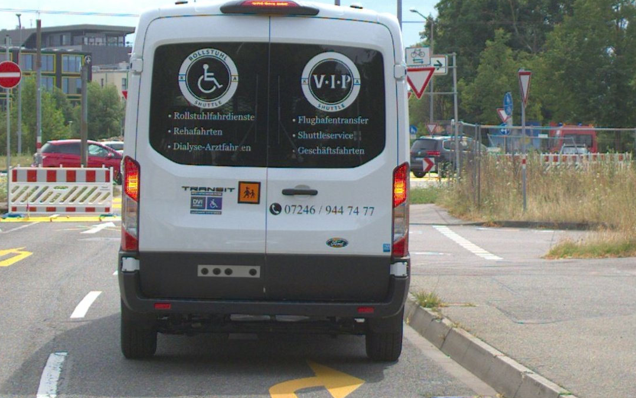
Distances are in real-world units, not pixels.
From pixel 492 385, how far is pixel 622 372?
1.02 meters

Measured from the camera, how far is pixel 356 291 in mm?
13028

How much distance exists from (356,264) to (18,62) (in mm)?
32382

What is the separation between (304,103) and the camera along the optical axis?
43.0 ft

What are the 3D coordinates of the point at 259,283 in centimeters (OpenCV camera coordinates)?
(-38, 54, 1313)

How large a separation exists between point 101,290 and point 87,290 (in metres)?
0.14

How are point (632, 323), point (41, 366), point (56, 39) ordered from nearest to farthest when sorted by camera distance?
point (41, 366) → point (632, 323) → point (56, 39)

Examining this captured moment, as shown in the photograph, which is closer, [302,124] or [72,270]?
[302,124]

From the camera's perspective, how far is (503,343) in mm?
14419

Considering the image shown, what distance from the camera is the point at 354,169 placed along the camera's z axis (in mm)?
13061

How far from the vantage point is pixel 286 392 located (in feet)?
41.7

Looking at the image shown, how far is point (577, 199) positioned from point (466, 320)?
24906mm

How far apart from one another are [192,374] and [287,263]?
113cm

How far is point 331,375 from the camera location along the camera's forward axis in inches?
537

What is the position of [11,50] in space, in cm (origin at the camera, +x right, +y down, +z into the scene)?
(-672, -323, 4440)

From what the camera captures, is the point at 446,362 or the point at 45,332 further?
the point at 45,332

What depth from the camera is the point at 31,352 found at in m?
14.8

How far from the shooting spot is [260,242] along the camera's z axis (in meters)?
13.0

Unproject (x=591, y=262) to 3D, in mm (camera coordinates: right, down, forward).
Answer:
(3217, 737, 23778)

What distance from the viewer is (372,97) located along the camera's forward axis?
1309 centimetres

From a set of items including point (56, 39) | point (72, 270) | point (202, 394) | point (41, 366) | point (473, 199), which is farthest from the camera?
point (56, 39)

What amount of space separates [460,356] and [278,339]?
1598mm

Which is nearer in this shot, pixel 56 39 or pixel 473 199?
pixel 473 199
